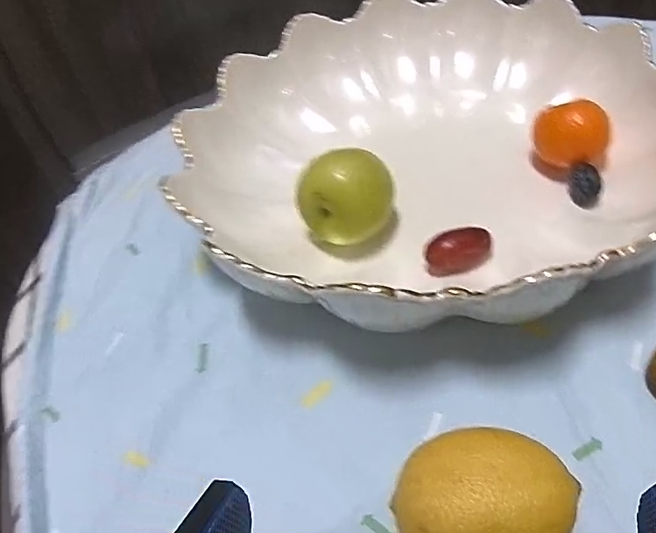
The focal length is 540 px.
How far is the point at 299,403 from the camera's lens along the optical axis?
9.12 inches

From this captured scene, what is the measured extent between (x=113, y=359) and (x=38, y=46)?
0.392 m

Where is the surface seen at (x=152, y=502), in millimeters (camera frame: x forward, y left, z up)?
(215, 83, -100)

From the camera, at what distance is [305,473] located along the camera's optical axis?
0.209m

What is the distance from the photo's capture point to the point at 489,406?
210 mm

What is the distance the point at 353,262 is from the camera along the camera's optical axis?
10.77 inches

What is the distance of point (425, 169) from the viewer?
0.313 m

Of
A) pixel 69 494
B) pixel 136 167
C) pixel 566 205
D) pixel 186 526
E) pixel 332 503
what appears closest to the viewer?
pixel 186 526

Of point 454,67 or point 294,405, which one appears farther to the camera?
point 454,67

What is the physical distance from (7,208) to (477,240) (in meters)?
0.585

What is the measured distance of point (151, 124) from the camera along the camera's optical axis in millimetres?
574

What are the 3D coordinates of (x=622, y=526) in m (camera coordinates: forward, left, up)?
(0.161, -0.107, -0.096)

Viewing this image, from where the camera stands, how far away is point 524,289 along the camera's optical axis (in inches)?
6.63

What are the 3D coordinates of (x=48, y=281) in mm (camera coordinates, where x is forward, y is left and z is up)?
(332, 192, -4)

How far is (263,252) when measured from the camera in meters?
0.266

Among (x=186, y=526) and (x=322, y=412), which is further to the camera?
(x=322, y=412)

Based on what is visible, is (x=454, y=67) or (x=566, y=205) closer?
(x=566, y=205)

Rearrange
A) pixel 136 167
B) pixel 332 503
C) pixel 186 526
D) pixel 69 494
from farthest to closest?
1. pixel 136 167
2. pixel 69 494
3. pixel 332 503
4. pixel 186 526

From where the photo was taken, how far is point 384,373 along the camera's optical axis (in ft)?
0.761

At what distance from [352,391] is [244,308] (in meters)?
0.076

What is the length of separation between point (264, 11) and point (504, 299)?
461mm

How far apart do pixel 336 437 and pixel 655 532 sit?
148 mm

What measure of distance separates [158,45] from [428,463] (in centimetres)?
51.1
